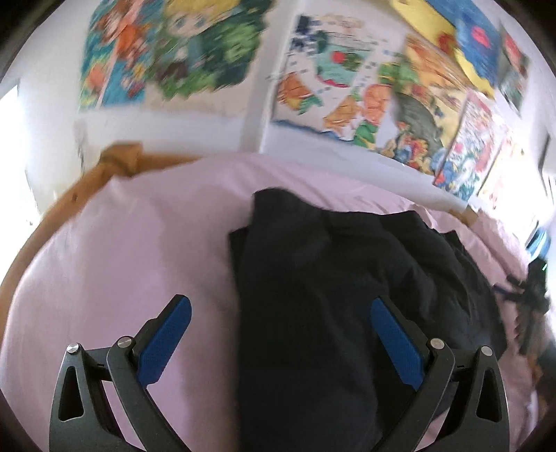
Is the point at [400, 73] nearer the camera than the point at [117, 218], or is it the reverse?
point at [117, 218]
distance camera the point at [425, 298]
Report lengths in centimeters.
15.5
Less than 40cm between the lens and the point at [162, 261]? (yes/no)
yes
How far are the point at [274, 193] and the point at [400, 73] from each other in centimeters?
44.3
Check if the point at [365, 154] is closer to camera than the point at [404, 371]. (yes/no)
no
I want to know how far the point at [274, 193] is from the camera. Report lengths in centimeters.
24.8
